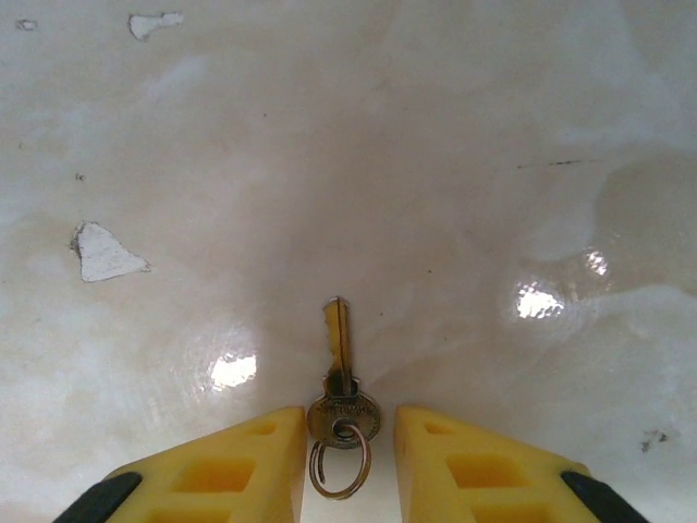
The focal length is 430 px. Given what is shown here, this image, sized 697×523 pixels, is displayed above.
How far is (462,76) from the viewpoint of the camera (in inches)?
2.83

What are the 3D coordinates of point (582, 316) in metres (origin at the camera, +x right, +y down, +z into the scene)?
(0.044, 0.009, 0.080)

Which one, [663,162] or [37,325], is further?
[37,325]

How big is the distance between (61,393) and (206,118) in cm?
7.5

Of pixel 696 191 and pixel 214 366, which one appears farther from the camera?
pixel 214 366

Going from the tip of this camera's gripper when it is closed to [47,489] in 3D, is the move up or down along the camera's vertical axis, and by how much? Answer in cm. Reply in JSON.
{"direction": "down", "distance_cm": 2.3}

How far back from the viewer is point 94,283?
0.303ft

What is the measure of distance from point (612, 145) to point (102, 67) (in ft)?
0.303

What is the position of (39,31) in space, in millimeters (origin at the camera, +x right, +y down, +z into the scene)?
(-58, -44, 79)

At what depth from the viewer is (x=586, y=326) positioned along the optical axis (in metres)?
0.081

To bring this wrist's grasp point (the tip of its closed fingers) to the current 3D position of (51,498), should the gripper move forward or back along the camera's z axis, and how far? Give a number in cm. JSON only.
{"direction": "forward", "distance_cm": 1.8}

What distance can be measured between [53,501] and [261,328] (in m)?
0.080

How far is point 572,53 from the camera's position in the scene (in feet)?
0.226

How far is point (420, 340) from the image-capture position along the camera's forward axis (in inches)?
3.38

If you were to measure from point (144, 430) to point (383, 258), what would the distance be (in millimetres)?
71

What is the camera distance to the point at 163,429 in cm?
10.1

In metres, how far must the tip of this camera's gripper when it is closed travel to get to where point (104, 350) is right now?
0.059

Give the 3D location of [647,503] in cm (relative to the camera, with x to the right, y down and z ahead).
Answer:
(6.3, 5.0, 8.9)

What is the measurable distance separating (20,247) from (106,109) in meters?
0.038

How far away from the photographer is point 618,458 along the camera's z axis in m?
0.087

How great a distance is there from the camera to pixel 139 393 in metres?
0.099

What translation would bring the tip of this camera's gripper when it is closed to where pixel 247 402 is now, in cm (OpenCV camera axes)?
(-2.3, -0.5, 0.2)

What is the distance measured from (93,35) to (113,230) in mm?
37

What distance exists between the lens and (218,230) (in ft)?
0.279
